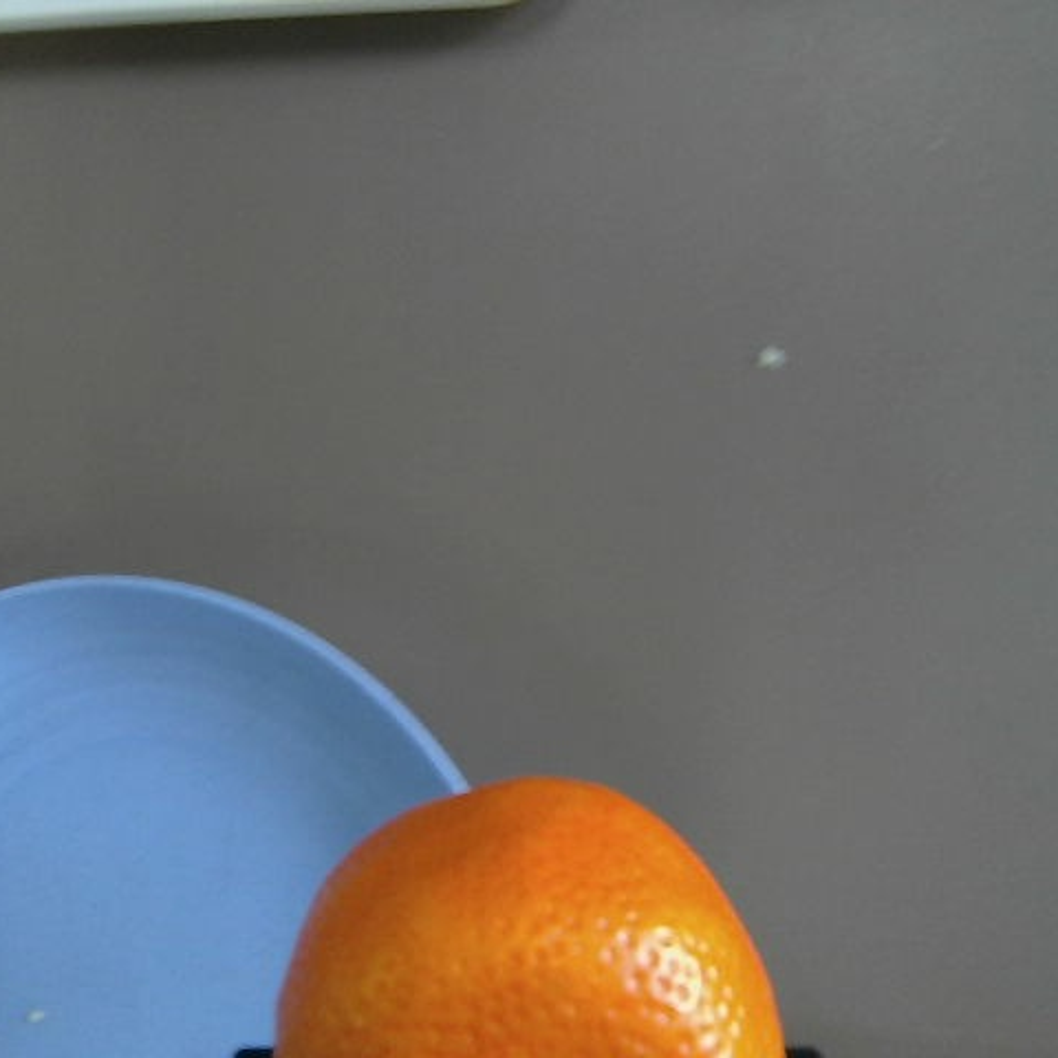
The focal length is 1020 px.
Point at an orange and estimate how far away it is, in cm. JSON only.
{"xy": [523, 915], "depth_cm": 13.8}
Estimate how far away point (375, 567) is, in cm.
28.8
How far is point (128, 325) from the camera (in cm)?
30.6
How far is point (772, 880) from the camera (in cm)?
26.4
